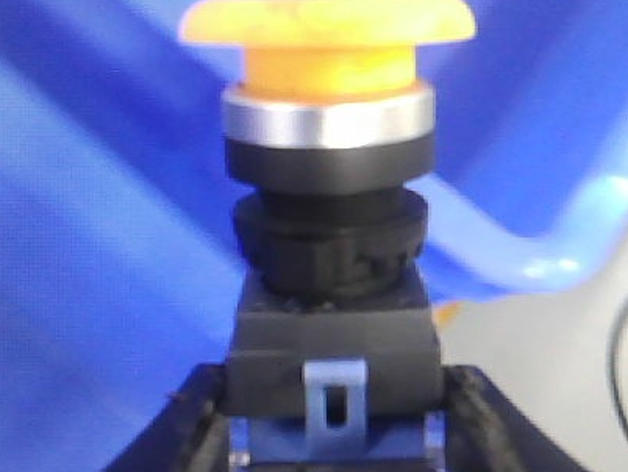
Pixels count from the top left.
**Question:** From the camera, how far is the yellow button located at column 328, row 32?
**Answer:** It's roughly 9.5 centimeters from the lens.

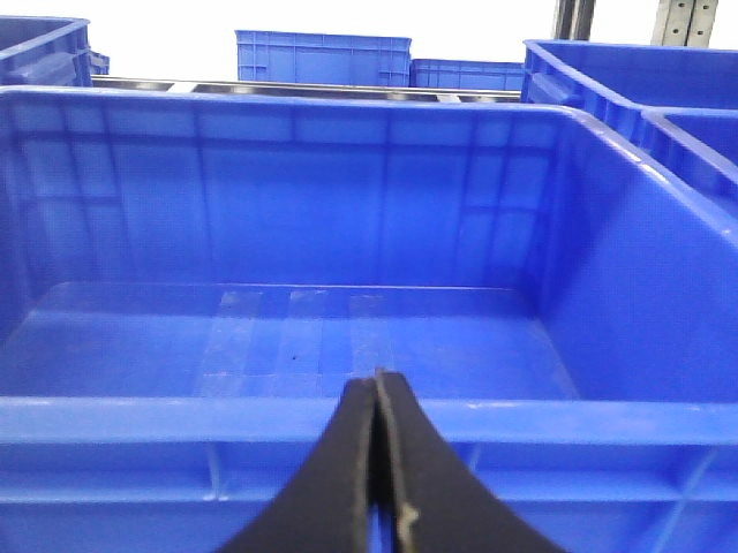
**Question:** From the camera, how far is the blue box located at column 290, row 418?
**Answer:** It's roughly 14.4 centimeters from the lens.

